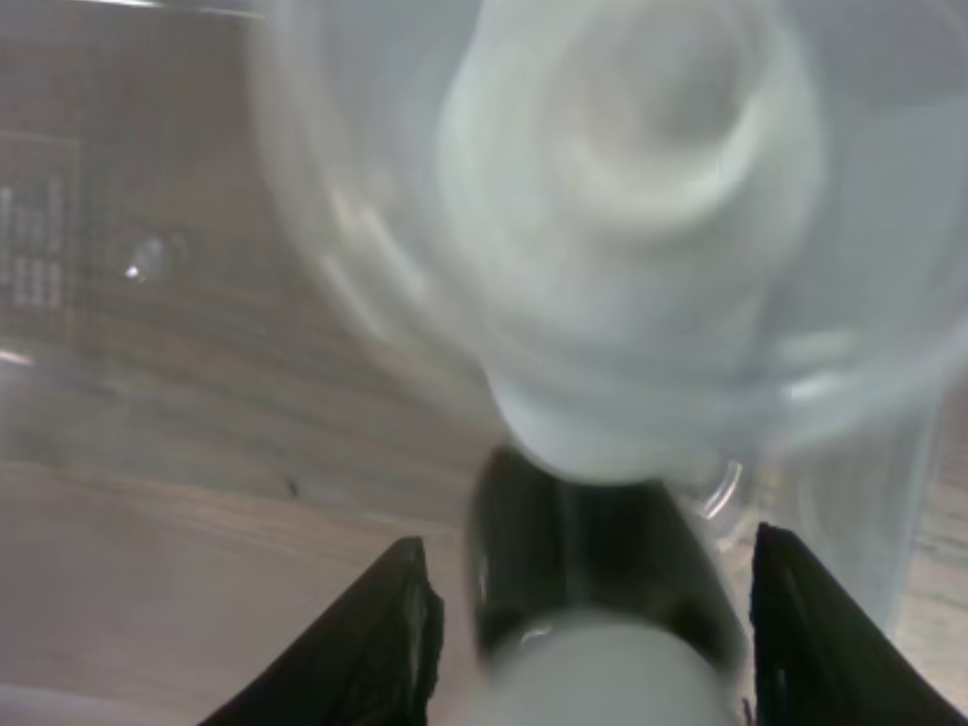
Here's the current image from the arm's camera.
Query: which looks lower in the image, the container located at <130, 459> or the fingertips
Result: the fingertips
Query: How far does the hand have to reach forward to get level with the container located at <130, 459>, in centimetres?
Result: 8.0
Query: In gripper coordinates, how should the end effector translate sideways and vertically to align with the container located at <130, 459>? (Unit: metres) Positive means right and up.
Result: -0.106, -0.042
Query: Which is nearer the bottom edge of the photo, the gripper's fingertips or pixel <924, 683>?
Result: pixel <924, 683>
